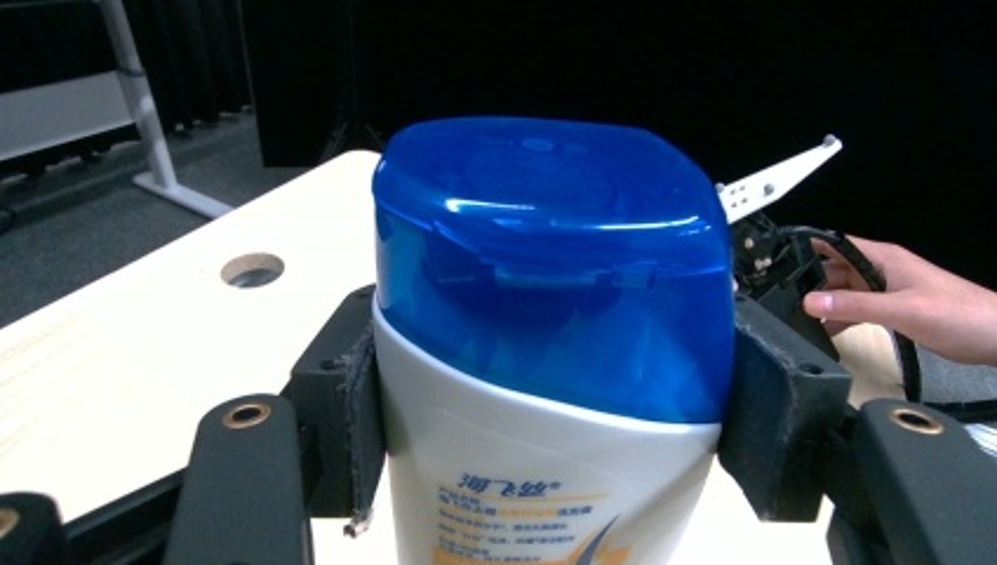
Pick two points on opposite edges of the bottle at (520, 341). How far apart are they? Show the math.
Real size ≈ 5.4 cm
Opposite edges: (375, 341), (732, 341)
Size in the image = 732 − 375 = 357 px
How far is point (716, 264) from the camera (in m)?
0.068
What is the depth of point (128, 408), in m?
0.310
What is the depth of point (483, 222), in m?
0.062
